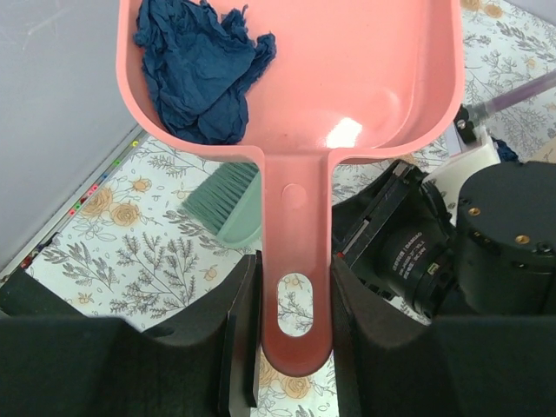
**Compare the depth of the point at <36, 27> and the point at <62, 305>. Which is farther?**
point at <62, 305>

**I want the one farther from the camera, the point at <552, 37> or the pink dustpan at <349, 77>.**
point at <552, 37>

**How far does the point at <398, 196> lie from the point of view of this shot (metres)? Leave out the unit.**
0.240

**Taking depth into account, what's the distance between the pink dustpan at <349, 77> and the point at <36, 27> (metres)? Leave out the unit.**
0.296

**How far apart are the point at <453, 23> and the point at <62, 305> in real space, point to point (metres)? Leave out the unit.**
0.423

**Next, the distance between the point at <552, 37> and the point at <515, 275>. Answer in metres. Leave out the unit.**
0.594

